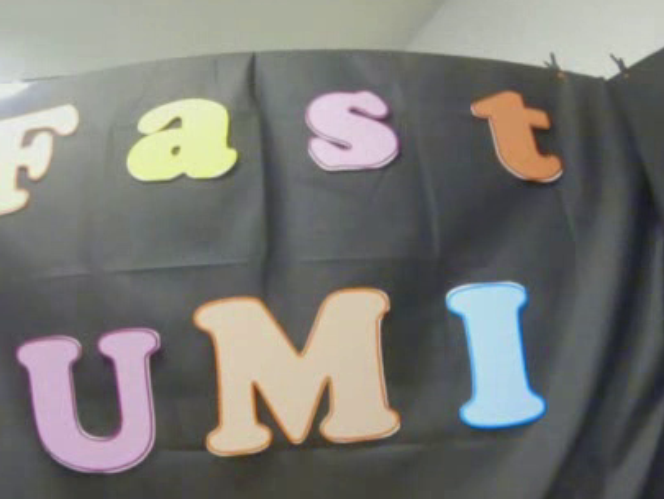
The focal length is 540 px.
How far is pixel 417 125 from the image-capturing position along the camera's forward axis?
45.57 inches

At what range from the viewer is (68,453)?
80.9 centimetres

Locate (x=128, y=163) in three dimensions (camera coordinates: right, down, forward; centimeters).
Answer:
(-40.8, -22.8, 106.8)

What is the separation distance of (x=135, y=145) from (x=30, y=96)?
1.220ft

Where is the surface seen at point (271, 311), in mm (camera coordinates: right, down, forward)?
(-108, 125, 951)

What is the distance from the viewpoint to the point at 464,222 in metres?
1.064

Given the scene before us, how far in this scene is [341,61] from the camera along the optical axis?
1.225m

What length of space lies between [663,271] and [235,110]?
3.284ft

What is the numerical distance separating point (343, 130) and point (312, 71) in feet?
0.697

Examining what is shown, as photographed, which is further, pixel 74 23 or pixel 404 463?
pixel 74 23

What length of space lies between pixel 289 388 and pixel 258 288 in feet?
0.707

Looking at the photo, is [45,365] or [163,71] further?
[163,71]

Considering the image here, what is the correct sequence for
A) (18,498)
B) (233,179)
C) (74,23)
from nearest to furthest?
(18,498), (233,179), (74,23)

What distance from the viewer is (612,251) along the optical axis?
3.432ft

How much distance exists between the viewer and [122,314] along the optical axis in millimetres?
925

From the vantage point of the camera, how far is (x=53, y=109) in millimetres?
1124

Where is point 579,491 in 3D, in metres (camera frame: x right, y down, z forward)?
(0.498, 0.476, 0.851)

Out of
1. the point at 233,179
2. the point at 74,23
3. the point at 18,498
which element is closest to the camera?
the point at 18,498

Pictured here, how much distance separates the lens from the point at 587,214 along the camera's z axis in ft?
3.656

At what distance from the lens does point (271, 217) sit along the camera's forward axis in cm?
102.9

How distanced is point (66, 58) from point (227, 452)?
195.9 centimetres

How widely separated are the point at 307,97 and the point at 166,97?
307 mm

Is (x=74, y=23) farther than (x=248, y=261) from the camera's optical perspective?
Yes
